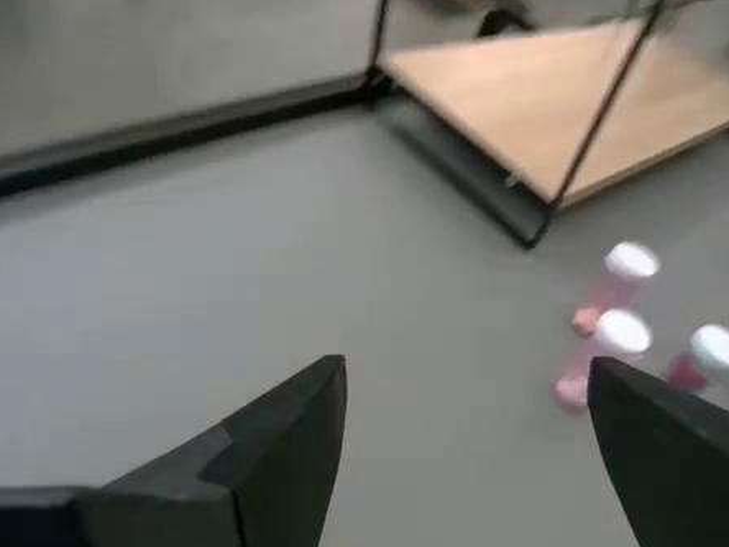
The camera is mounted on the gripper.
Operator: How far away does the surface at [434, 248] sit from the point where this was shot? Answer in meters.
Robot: 0.354
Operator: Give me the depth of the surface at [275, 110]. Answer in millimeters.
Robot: 415
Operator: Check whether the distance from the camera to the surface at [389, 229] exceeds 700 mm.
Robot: Nope.
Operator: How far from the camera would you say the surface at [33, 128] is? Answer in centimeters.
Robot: 154.4
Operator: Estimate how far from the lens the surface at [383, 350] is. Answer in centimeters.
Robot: 28.9
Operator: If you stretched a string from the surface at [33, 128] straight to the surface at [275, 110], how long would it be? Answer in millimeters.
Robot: 1423
